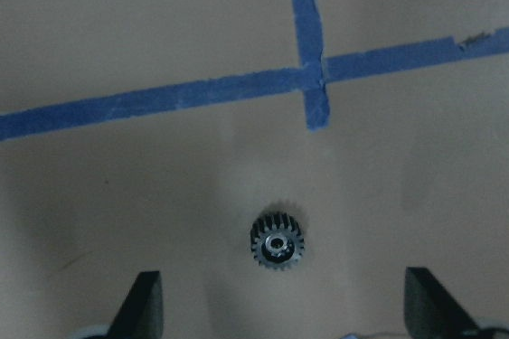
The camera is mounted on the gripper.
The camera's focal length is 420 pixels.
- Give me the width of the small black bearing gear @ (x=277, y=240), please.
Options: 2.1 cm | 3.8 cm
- 2.1 cm
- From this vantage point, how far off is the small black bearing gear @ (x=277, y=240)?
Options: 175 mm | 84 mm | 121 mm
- 175 mm
